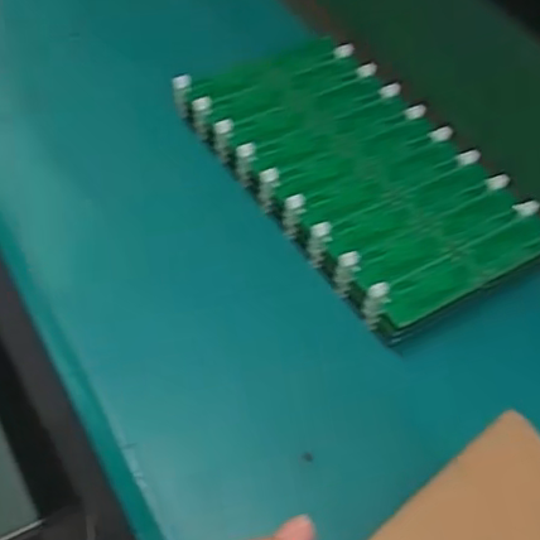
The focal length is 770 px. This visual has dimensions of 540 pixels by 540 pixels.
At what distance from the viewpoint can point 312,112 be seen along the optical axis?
548mm

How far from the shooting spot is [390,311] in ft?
1.435

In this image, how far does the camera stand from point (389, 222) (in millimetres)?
481

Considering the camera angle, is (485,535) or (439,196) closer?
(485,535)

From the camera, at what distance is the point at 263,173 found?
499mm

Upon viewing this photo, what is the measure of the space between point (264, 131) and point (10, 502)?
385 mm

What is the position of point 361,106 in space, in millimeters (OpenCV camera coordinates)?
(65, -116, 557)

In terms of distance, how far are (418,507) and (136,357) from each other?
10.29 inches

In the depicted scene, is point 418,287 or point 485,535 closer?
point 485,535

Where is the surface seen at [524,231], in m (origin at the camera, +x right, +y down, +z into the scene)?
(0.159, -0.024, 0.485)

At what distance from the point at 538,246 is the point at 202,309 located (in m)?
0.218

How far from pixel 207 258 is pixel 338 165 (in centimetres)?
10.7

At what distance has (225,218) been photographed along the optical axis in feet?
1.749

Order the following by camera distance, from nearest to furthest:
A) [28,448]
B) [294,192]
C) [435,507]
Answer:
[435,507]
[294,192]
[28,448]

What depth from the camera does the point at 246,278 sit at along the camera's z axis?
519 millimetres

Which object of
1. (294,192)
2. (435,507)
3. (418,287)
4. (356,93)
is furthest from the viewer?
(356,93)

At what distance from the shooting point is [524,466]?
304mm

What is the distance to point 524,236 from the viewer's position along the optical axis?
481mm

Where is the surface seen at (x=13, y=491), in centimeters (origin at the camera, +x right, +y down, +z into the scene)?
(-22.4, 19.3, 66.0)

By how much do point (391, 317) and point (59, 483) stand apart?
399 millimetres

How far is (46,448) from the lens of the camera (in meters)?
0.706

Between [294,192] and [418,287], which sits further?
[294,192]

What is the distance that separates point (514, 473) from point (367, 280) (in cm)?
17.3
